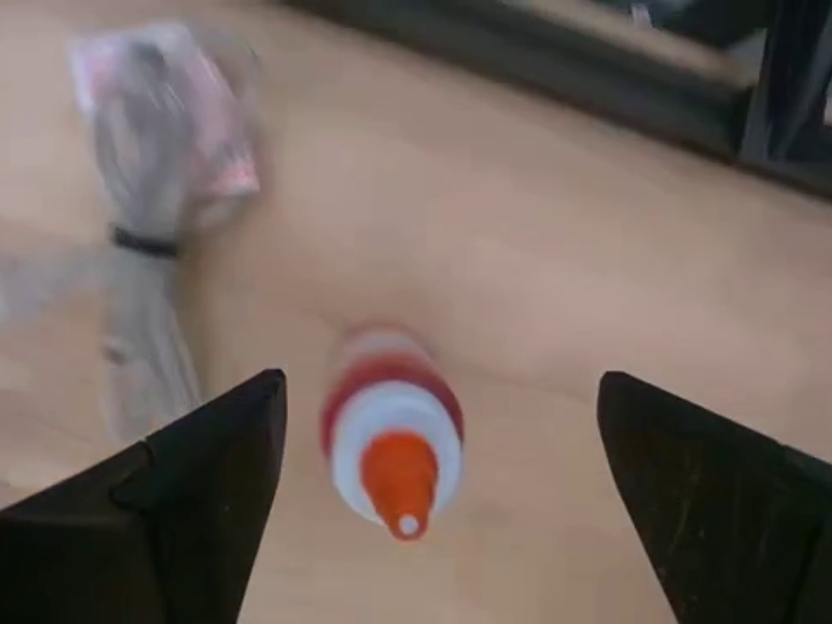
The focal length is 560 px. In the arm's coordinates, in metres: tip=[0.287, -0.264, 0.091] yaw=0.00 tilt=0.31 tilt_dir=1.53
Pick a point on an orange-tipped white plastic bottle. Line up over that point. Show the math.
Orange-tipped white plastic bottle: pixel (392, 422)
Where the gripper would land: (446, 398)
Error right in the picture: about -0.012 m
Error up in the picture: about -0.003 m
Picture right, in the arm's axes = (cos(yaw), sin(yaw)) = (cos(0.00), sin(0.00)) = (1.000, 0.000)
Picture up, in the arm's axes = (-sin(yaw), cos(yaw)) = (0.000, 1.000)
Move = error right * picture right + error up * picture up = -0.012 * (1.000, 0.000) + (-0.003) * (0.000, 1.000) = (-0.012, -0.003) m
New position = tip + move = (0.287, -0.264) + (-0.012, -0.003) = (0.275, -0.267) m
Length of the move = sqrt((-0.012)^2 + (-0.003)^2) = 0.012 m
Lined up before the move (within 0.02 m)? 0.012 < 0.02, so yes
